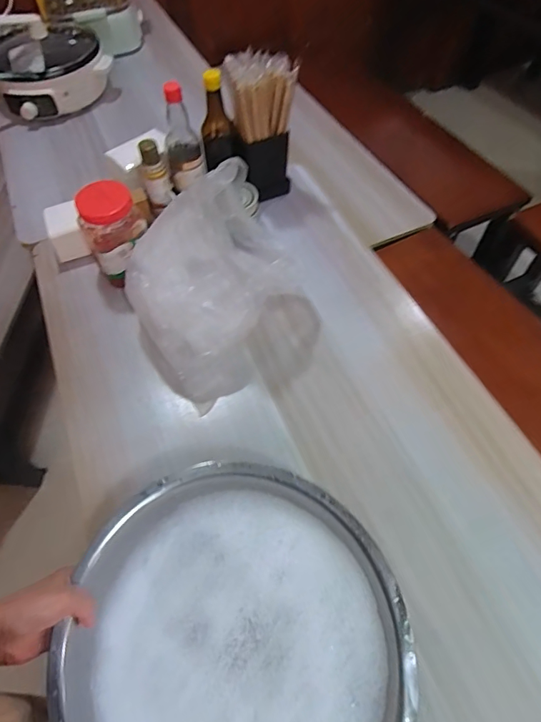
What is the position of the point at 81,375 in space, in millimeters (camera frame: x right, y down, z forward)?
(-318, 23, 739)

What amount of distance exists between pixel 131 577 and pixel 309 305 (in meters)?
0.492

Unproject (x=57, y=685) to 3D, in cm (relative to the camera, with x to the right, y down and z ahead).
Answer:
(-19.7, 29.8, 41.5)

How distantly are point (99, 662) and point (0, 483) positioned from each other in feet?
3.723

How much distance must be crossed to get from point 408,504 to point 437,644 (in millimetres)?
169

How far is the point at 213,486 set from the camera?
0.519 m

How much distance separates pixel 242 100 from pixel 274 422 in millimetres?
547

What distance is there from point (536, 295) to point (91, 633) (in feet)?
6.064

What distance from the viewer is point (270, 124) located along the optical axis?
0.817m

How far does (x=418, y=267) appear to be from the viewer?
4.045ft

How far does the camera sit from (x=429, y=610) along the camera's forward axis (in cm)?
61.2

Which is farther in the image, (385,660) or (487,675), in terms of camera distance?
(487,675)

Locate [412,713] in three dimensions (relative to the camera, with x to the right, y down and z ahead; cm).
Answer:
(12.3, 30.7, 41.3)

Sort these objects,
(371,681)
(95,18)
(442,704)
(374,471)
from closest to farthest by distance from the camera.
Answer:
(371,681) < (442,704) < (374,471) < (95,18)

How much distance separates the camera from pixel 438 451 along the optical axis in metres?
0.700

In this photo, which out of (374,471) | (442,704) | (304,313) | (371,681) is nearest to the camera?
(371,681)

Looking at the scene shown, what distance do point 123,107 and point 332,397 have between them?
108.7 cm

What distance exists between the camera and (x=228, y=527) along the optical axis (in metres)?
0.514

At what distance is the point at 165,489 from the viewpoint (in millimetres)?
506

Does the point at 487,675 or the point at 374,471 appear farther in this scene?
the point at 374,471

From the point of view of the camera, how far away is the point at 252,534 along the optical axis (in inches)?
20.09

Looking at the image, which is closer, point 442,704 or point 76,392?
point 442,704

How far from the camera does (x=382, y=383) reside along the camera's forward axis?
74.2 centimetres
